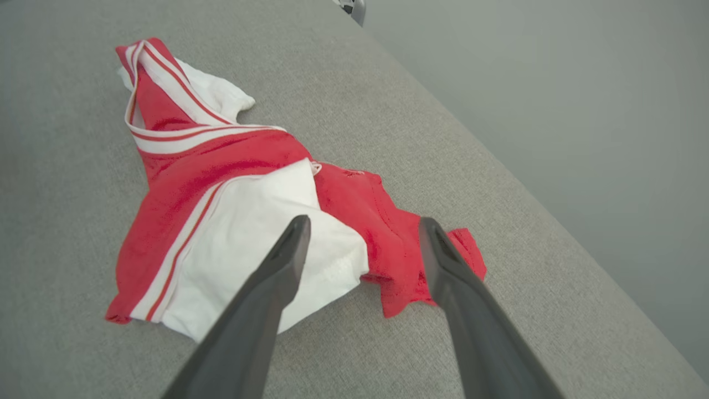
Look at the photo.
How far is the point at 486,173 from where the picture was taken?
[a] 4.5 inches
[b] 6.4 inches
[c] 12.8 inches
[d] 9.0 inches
[c]
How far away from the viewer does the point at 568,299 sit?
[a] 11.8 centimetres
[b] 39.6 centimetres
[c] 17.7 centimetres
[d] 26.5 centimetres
[d]
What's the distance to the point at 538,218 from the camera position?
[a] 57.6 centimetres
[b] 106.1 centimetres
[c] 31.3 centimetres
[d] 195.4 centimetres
[c]
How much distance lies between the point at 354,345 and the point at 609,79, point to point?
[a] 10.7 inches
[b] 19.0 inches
[b]
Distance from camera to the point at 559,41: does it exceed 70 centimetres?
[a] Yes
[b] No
[b]
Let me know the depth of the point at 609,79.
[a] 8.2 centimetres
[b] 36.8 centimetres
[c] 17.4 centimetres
[b]
